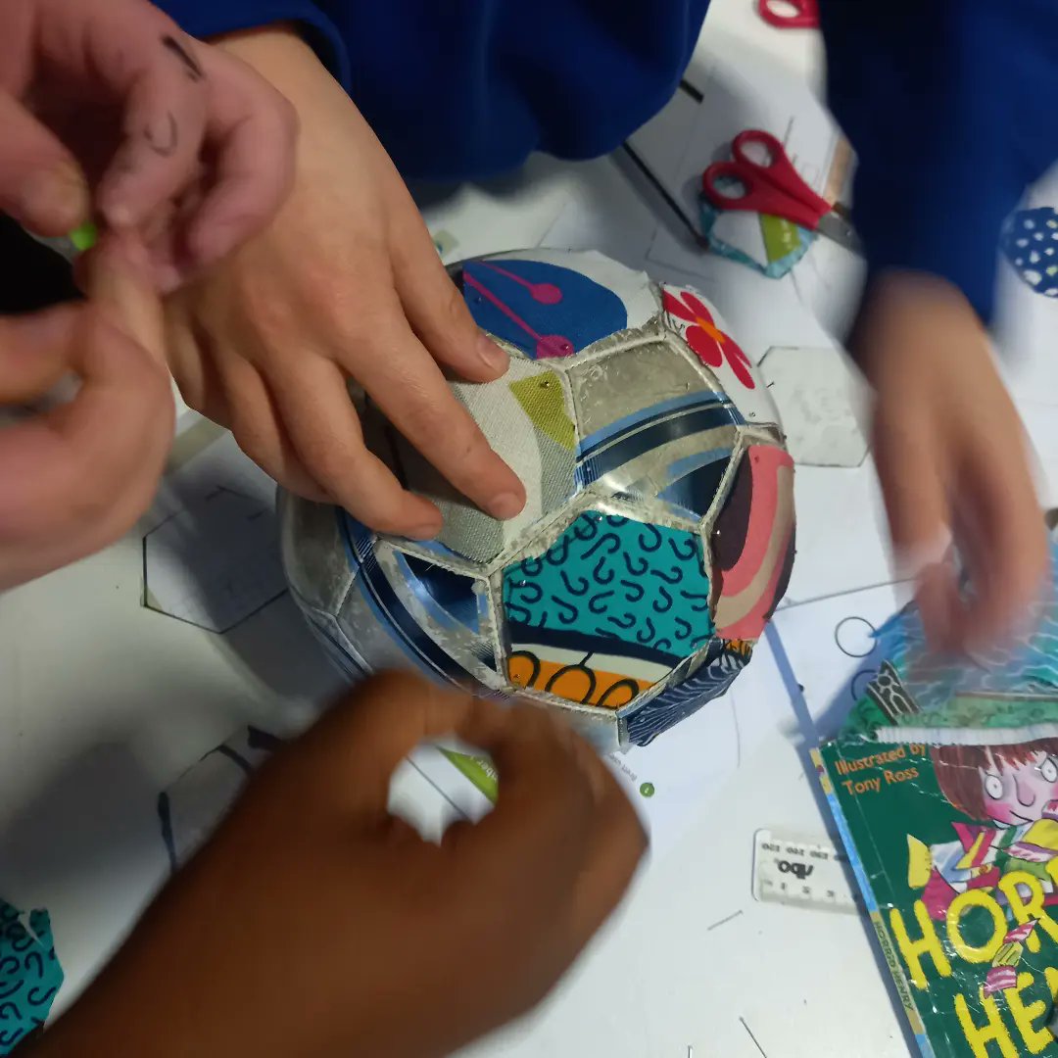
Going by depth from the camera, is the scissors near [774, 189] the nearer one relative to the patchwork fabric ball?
No.
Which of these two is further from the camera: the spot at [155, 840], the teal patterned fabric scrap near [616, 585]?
The spot at [155, 840].
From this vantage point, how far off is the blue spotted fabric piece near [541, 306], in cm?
About 51.3 cm.
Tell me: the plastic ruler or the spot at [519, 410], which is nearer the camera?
The spot at [519, 410].
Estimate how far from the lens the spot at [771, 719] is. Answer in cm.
About 64.6 cm.
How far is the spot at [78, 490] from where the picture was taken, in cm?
About 32.8 cm.
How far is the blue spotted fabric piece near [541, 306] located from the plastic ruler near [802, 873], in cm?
About 28.4 cm.
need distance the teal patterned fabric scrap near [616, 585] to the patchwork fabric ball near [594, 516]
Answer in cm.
About 2.6 cm.
